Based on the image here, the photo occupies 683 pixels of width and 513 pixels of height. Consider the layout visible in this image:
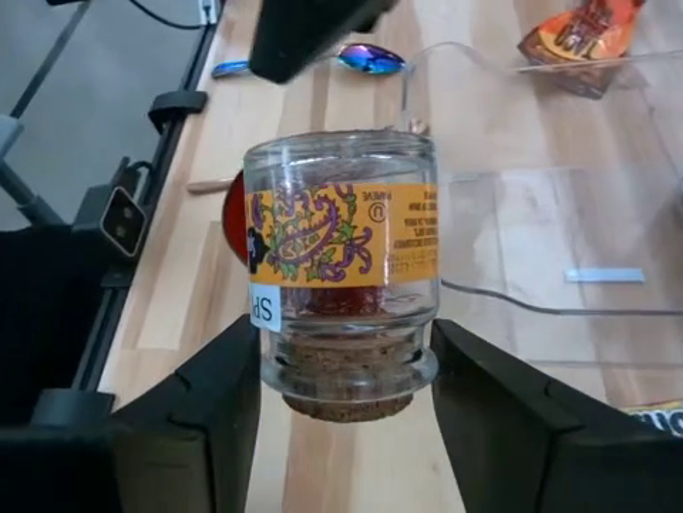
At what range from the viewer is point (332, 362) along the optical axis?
84 millimetres

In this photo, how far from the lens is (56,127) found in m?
1.919

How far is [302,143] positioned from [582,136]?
1.153 ft

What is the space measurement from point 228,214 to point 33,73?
256.5cm

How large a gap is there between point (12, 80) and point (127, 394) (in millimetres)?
2605

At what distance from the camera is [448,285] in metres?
0.316

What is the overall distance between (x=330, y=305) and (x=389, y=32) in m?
0.464

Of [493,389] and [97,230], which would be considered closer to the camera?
[493,389]

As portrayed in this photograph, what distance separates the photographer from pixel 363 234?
0.269 ft

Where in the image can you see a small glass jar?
(342, 258)

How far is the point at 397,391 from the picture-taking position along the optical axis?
0.085m

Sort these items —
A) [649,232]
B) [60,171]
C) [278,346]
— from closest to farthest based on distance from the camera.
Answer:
[278,346], [649,232], [60,171]

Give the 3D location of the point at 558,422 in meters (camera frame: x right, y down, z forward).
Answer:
(0.029, 0.022, 0.063)

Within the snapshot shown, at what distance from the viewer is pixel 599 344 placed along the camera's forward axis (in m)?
0.283

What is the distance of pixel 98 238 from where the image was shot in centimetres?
32.5

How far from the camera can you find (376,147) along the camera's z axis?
0.083 m

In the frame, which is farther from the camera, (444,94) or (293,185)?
(444,94)

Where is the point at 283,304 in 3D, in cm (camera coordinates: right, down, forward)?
(-1.1, 0.9, 8.5)
